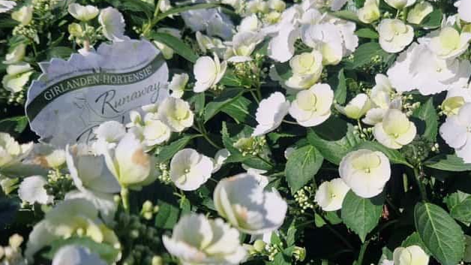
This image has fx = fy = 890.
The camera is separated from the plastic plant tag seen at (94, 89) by 816 mm.
